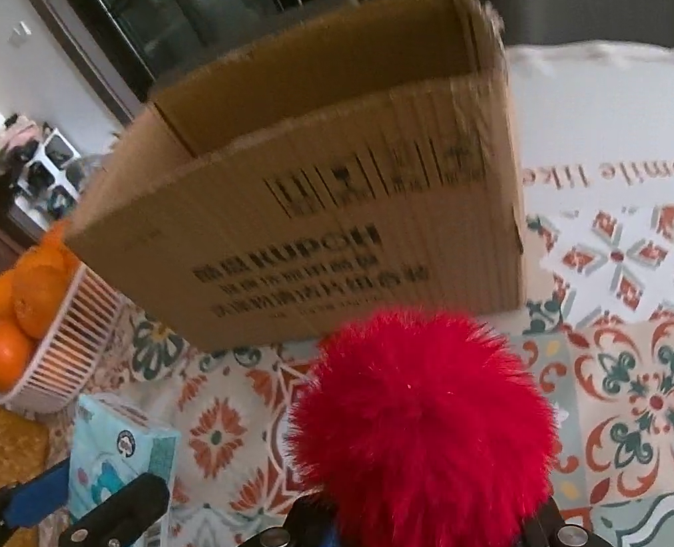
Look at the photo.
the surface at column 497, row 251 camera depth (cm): 17.9
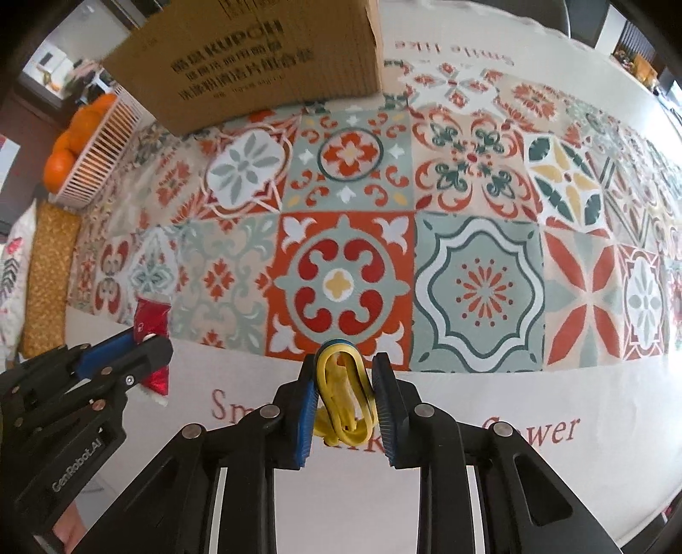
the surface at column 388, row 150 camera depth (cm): 17.0
